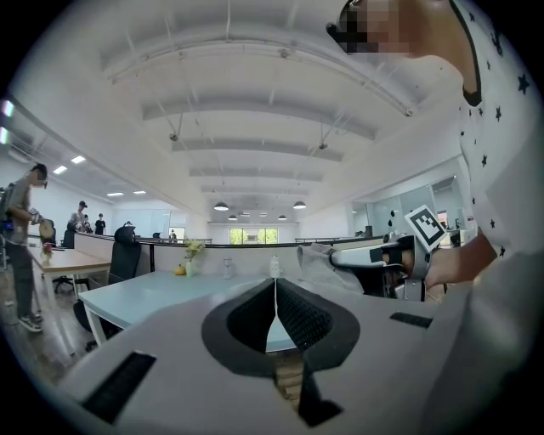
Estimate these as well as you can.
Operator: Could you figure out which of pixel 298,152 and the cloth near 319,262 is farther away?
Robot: pixel 298,152
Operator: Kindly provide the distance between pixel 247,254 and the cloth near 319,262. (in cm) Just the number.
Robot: 101
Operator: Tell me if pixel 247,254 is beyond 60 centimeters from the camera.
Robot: Yes
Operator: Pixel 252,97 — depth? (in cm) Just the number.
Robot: 197
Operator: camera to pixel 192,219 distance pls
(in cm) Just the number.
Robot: 498
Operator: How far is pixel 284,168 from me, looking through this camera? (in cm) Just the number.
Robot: 479
